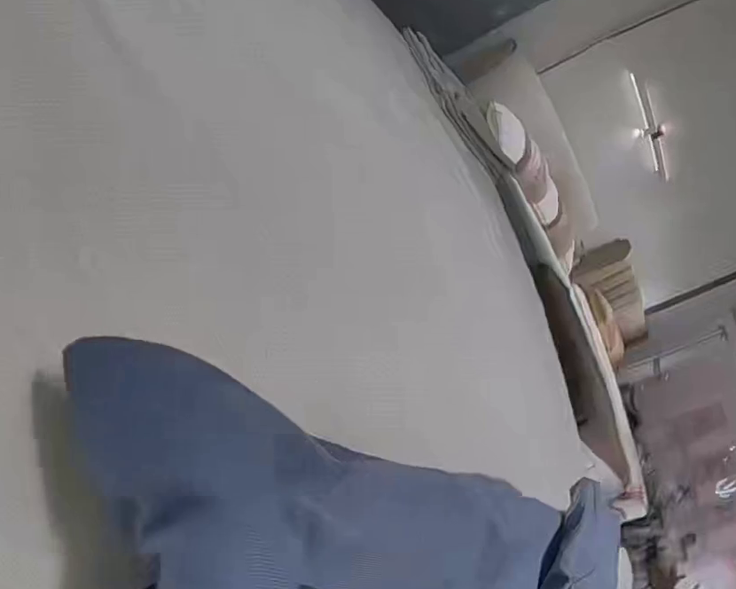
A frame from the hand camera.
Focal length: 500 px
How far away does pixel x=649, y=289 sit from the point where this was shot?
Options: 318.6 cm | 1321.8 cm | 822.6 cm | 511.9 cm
511.9 cm
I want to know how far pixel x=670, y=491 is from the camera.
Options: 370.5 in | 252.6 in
252.6 in
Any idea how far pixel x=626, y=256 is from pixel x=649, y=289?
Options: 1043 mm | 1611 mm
1043 mm
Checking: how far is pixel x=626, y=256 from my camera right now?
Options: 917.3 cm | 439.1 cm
439.1 cm
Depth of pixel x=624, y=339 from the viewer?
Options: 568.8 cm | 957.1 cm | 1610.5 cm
568.8 cm
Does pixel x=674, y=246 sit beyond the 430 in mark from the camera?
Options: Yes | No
No
